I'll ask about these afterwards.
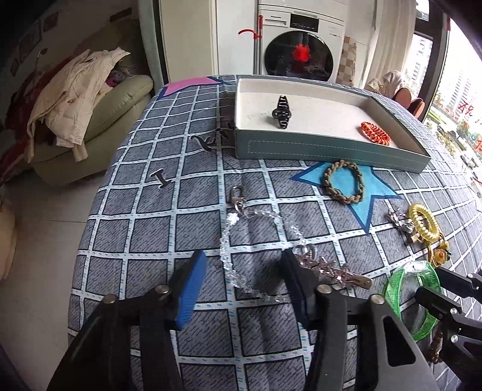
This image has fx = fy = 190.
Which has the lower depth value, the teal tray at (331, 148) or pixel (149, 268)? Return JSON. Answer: {"estimate": "pixel (149, 268)"}
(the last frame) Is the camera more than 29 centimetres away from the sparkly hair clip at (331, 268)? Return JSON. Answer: {"estimate": false}
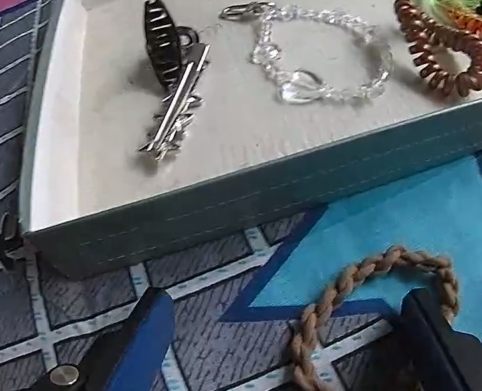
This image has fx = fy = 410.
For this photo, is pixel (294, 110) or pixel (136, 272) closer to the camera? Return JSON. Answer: {"estimate": "pixel (136, 272)"}
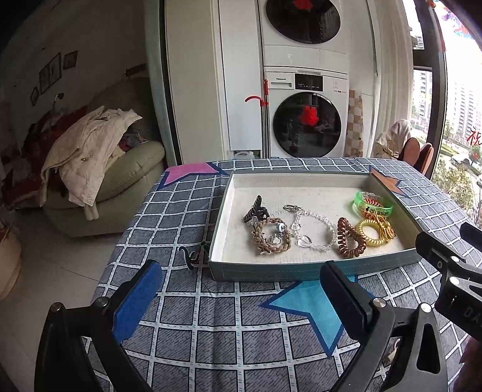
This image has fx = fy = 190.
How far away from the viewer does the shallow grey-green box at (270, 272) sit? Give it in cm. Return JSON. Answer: {"estimate_cm": 18}
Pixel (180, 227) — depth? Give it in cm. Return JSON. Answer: {"estimate_cm": 28}
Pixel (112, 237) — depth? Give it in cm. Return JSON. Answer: {"estimate_cm": 103}
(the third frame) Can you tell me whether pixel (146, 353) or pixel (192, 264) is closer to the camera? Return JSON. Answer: {"estimate": "pixel (146, 353)"}
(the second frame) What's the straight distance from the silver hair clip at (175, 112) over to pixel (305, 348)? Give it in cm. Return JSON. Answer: {"estimate_cm": 11}
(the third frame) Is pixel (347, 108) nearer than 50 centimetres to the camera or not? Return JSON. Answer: {"estimate": false}
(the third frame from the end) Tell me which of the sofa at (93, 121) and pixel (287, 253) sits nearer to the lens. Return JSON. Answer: {"estimate": "pixel (287, 253)"}
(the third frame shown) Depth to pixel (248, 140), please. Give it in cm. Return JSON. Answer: {"estimate_cm": 134}
